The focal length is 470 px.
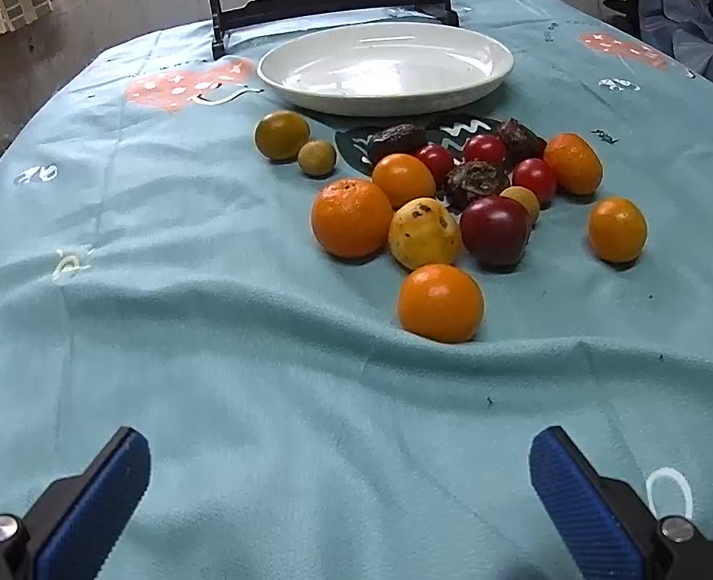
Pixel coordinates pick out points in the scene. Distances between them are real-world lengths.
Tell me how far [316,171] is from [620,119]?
29.2 centimetres

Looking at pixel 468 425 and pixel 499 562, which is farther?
pixel 468 425

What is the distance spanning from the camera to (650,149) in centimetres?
33.7

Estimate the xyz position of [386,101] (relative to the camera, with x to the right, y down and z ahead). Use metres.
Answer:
(0.025, -0.148, 0.349)

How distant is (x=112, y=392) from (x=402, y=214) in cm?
17.5

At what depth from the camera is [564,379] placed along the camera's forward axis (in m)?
0.184

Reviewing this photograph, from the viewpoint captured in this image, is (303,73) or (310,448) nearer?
(310,448)

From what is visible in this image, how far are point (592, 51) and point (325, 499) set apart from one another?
60.7 centimetres

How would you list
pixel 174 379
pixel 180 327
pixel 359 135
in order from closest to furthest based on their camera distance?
1. pixel 174 379
2. pixel 180 327
3. pixel 359 135

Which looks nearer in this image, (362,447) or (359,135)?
(362,447)

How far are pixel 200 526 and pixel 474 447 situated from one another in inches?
4.29

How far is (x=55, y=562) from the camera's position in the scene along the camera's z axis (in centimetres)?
5.8

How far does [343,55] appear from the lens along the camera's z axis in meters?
0.505

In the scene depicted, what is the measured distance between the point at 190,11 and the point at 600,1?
1.300m

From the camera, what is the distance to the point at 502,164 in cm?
30.9

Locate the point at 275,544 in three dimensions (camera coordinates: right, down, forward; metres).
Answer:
(-0.028, 0.089, 0.146)

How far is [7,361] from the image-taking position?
0.733ft

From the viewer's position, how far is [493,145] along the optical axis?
1.007 ft

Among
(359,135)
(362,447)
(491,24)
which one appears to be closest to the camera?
(362,447)

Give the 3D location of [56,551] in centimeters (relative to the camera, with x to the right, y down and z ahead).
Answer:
(-5.1, 4.5, 5.9)

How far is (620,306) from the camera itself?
223 mm

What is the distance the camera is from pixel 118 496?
87 millimetres

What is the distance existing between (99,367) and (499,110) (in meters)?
0.380
